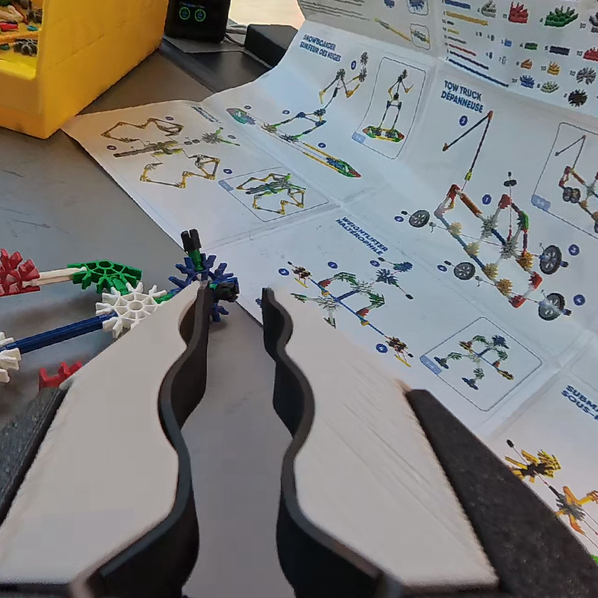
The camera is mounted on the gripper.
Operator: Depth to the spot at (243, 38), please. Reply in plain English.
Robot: Looking through the camera, the spot at (243, 38) is about 25.9 inches away.
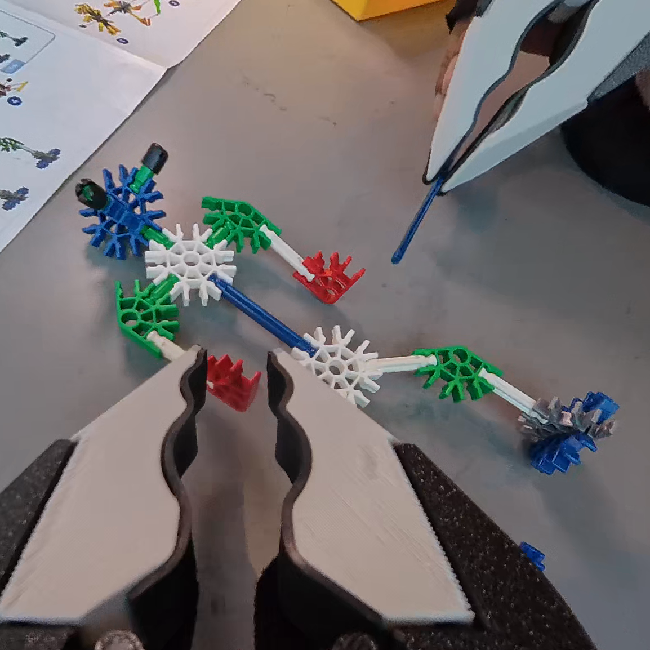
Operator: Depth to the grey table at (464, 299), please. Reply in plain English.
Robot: Looking through the camera, the grey table at (464, 299) is about 10.1 inches away.
